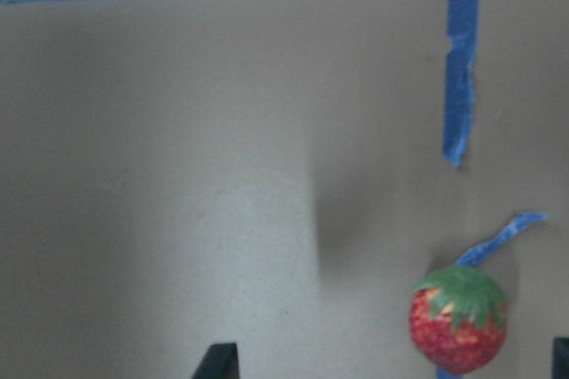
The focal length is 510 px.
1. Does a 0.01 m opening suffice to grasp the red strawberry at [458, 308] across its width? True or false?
False.
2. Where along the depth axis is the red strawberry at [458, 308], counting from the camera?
Around 0.154 m.
